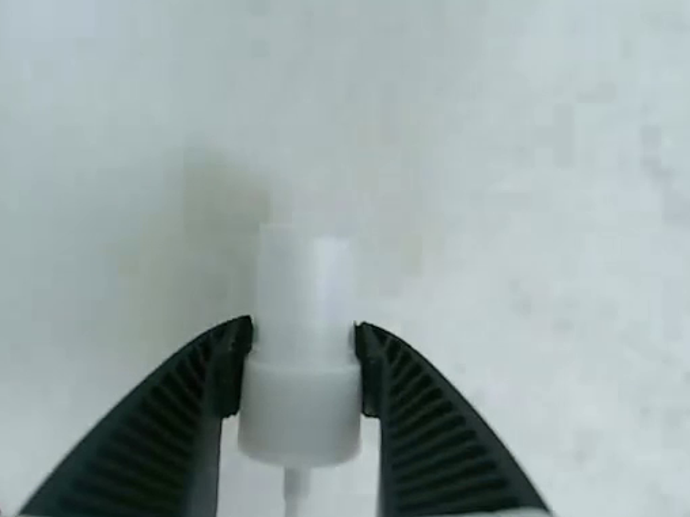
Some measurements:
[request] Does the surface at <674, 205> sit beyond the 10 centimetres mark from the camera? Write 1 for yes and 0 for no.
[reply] 1
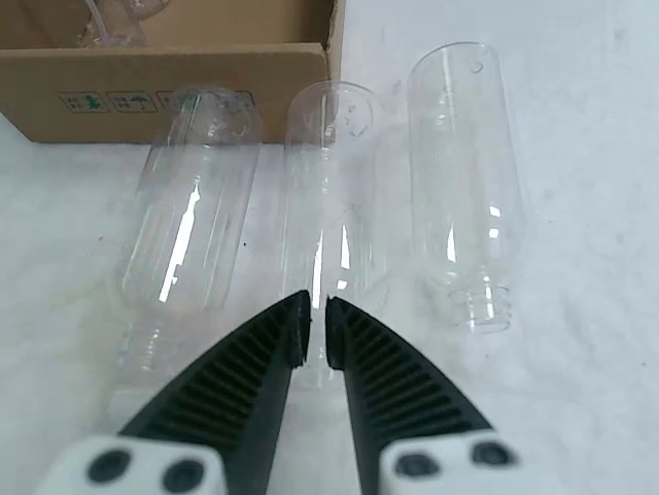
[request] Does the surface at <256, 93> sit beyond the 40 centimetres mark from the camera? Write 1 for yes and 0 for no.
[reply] 0
